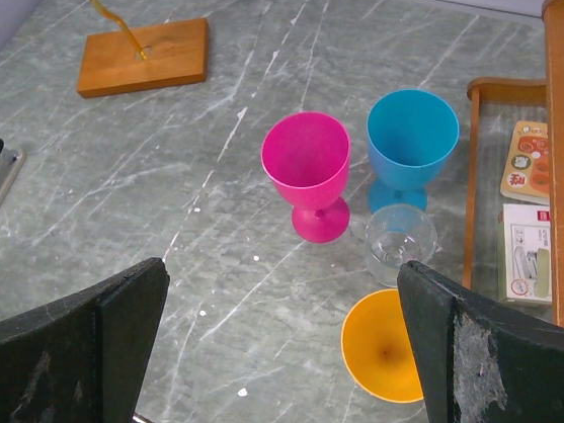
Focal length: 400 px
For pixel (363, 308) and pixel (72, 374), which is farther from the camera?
pixel (363, 308)

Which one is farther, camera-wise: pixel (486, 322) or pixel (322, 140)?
pixel (322, 140)

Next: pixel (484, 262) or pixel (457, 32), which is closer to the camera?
pixel (484, 262)

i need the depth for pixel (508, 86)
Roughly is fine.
51 centimeters

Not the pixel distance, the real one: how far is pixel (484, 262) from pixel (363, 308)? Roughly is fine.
23 centimeters

